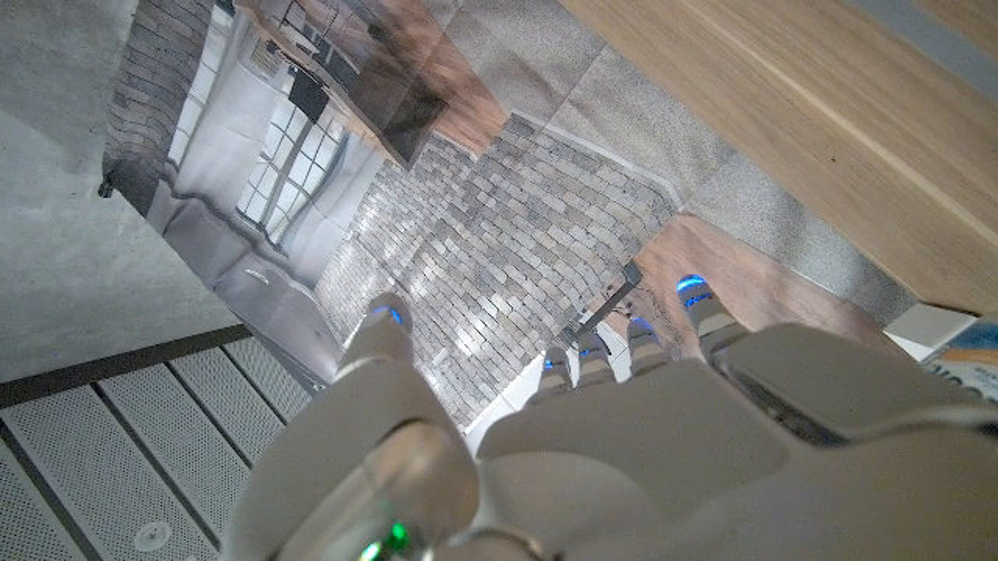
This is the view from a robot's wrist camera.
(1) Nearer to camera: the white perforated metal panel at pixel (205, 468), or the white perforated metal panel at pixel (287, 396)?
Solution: The white perforated metal panel at pixel (205, 468)
